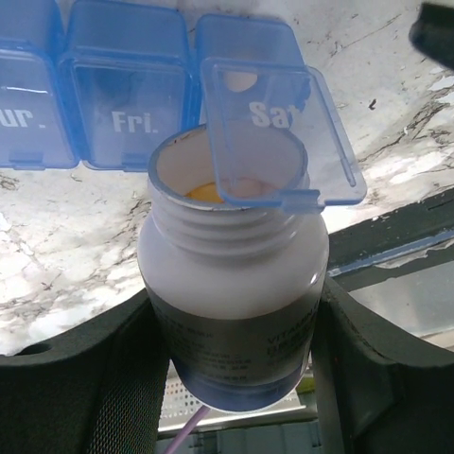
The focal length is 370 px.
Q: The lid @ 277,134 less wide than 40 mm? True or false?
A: True
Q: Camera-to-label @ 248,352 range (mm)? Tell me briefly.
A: 94 mm.
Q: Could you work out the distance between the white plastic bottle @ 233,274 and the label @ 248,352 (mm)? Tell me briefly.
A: Estimated: 25 mm.
